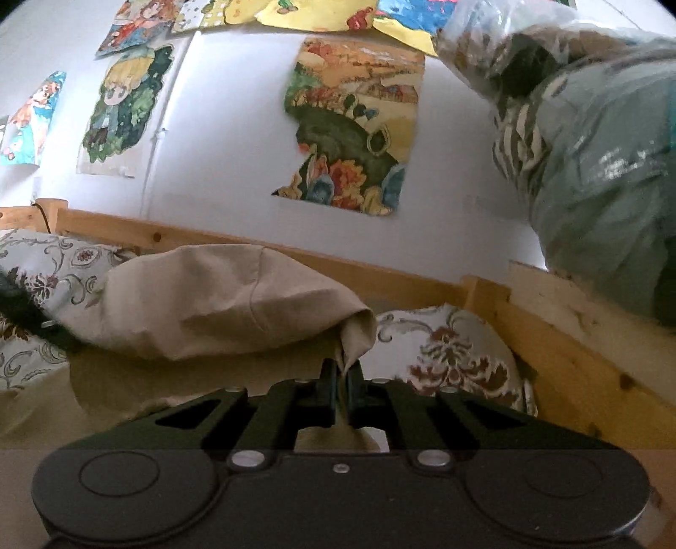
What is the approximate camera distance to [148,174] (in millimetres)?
608

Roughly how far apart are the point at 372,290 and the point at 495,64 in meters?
0.41

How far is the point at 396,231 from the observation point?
0.59m

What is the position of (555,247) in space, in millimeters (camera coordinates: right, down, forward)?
(249, -35, 301)

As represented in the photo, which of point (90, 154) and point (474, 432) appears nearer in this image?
point (474, 432)

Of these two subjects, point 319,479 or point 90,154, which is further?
point 90,154

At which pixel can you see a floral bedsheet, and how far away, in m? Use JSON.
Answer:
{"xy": [457, 359], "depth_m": 0.353}

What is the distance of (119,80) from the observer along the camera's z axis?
1.901 ft

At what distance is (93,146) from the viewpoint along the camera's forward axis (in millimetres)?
608

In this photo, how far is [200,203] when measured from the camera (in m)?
0.61

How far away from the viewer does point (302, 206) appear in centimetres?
59.5

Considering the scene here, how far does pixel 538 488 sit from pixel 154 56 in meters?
0.95

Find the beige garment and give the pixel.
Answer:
(220, 304)

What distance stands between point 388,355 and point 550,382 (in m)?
0.21

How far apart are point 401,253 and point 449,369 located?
0.29 meters

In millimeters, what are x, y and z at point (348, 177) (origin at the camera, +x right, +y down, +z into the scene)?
(19, -185, 582)

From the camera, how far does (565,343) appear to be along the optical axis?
0.29 meters

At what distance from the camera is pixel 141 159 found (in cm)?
60.4

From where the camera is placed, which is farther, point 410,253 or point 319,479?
point 410,253
